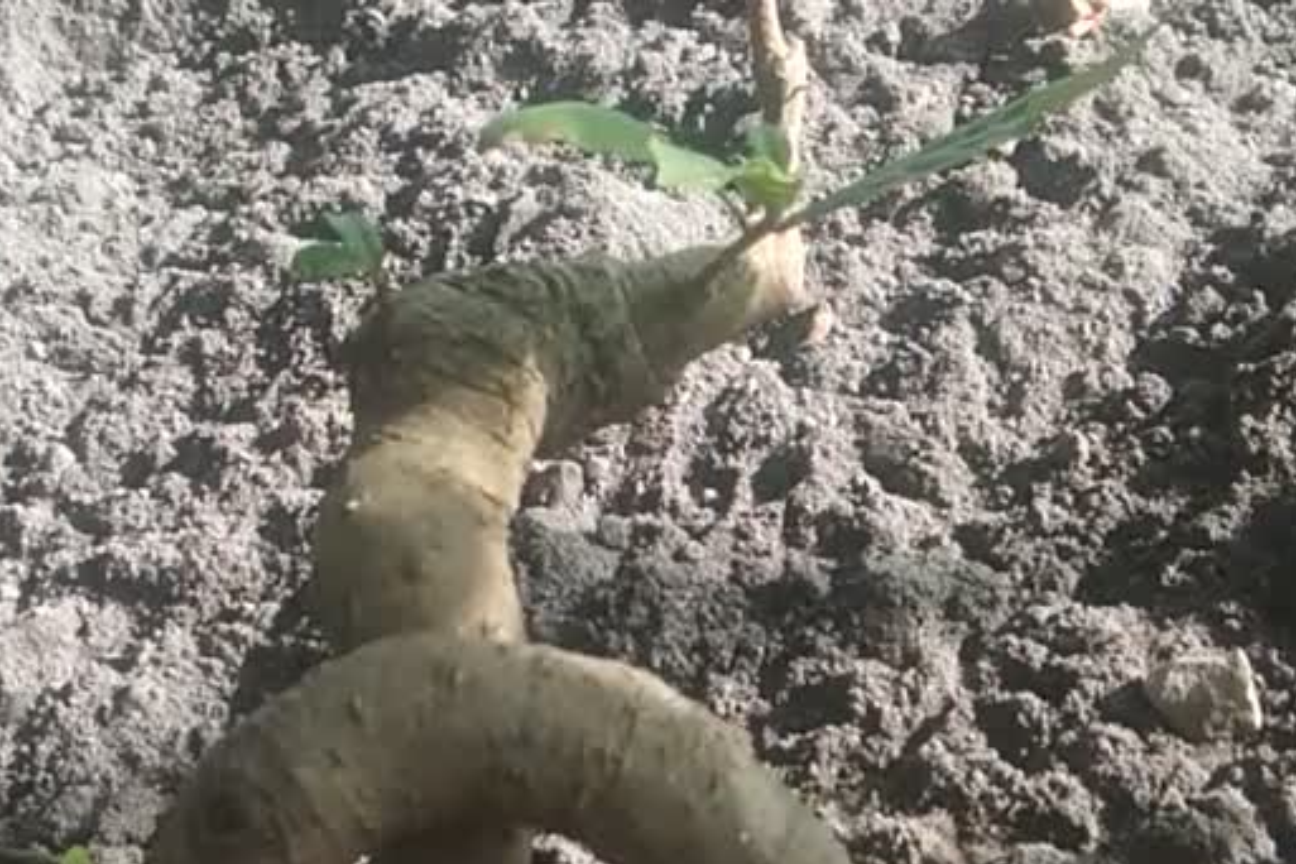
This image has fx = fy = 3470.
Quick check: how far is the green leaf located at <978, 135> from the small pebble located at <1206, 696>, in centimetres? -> Just about 12.6 centimetres.
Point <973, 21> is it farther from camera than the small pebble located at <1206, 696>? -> Yes
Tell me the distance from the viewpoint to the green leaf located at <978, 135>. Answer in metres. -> The depth is 0.546 metres.
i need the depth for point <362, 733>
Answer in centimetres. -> That's 52.2 centimetres.
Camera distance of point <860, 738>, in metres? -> It's 0.625 metres away.
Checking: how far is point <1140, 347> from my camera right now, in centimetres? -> Around 70.5 centimetres.
